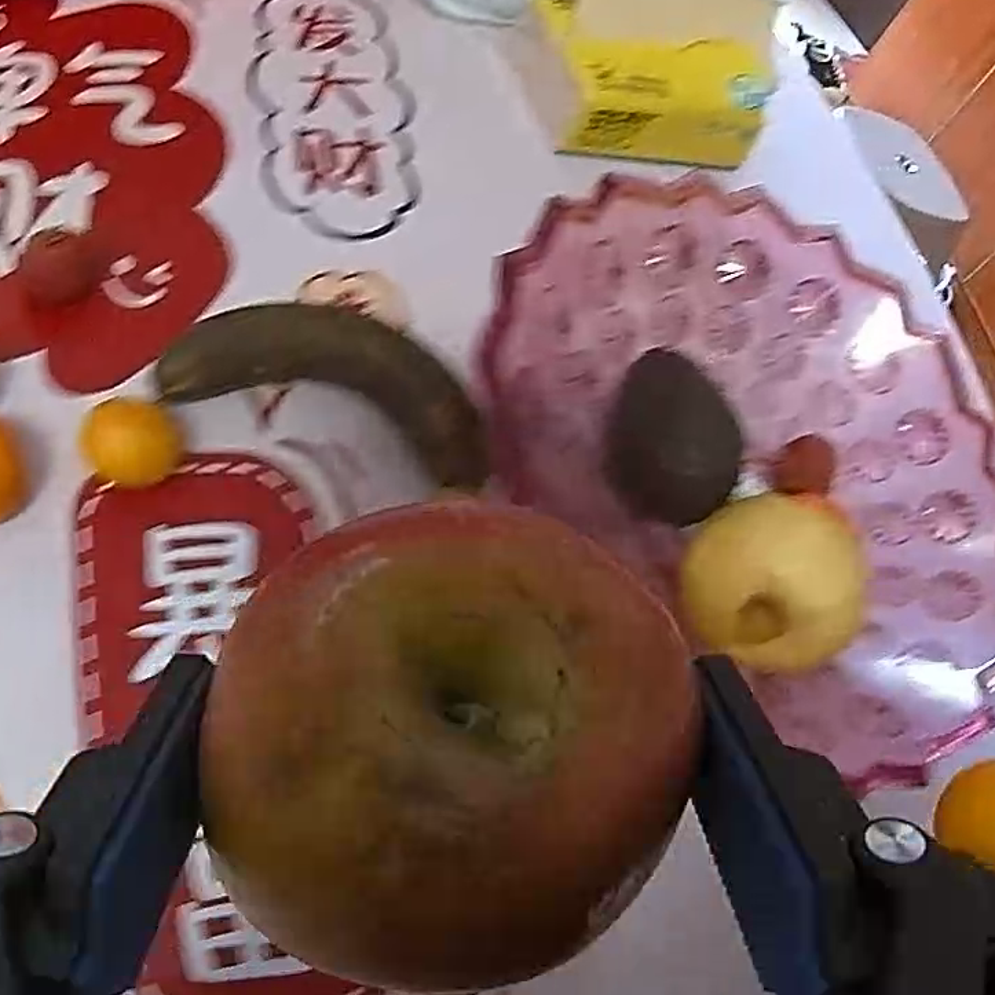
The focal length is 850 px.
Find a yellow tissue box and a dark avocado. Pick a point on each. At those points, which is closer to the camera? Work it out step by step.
Yellow tissue box: pixel (608, 97), depth ≈ 41.5 cm
Dark avocado: pixel (669, 432), depth ≈ 31.4 cm
Comparison: 31.4 < 41.5
Closer to the camera: dark avocado
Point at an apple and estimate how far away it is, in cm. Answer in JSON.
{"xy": [447, 736], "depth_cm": 8.2}
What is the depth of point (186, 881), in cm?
24.1
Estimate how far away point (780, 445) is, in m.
0.391
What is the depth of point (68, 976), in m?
0.058
